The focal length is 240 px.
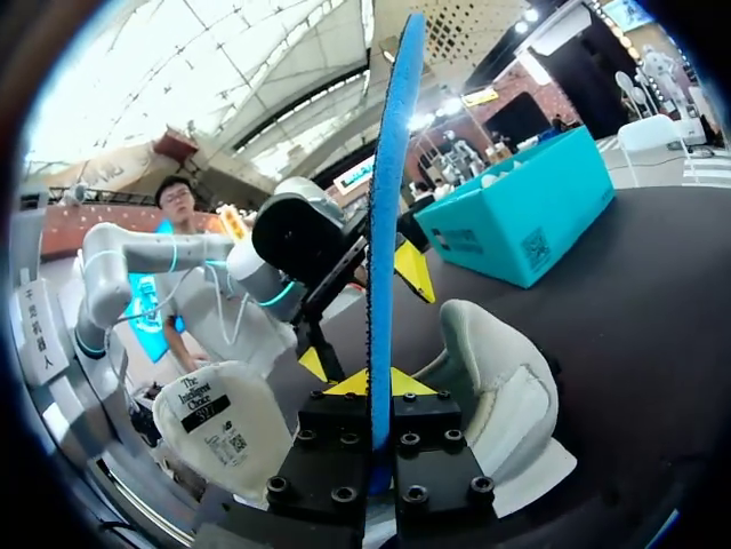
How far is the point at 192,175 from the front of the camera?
3.987m

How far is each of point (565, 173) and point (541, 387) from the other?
0.329m

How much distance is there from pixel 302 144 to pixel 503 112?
18.533ft

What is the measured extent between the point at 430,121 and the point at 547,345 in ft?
22.882

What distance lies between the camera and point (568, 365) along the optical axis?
0.471 ft

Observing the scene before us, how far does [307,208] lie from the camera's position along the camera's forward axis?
19.8 cm

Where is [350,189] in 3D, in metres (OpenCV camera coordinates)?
(-0.936, -2.737, 6.757)

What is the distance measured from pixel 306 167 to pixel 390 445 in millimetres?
7733

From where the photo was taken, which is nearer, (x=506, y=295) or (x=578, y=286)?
(x=578, y=286)

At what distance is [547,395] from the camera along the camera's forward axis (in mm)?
77

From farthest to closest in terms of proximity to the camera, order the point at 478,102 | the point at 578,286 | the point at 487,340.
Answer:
the point at 478,102 → the point at 578,286 → the point at 487,340

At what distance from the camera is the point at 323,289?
22.2cm

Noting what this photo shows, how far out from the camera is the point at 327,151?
6300mm

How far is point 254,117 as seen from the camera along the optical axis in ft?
13.856

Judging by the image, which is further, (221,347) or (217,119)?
(217,119)

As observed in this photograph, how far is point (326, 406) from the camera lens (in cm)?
7.6

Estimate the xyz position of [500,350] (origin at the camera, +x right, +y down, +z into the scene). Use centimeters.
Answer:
(5.1, 2.9, 9.0)

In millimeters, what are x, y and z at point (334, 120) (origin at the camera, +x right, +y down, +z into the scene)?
(-1365, -4618, 5713)

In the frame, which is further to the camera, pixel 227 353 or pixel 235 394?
pixel 227 353

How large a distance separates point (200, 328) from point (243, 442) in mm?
874

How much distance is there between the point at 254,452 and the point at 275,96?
21.259ft

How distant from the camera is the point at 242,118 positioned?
4.015 metres

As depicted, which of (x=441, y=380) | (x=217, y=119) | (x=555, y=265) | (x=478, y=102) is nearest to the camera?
(x=441, y=380)
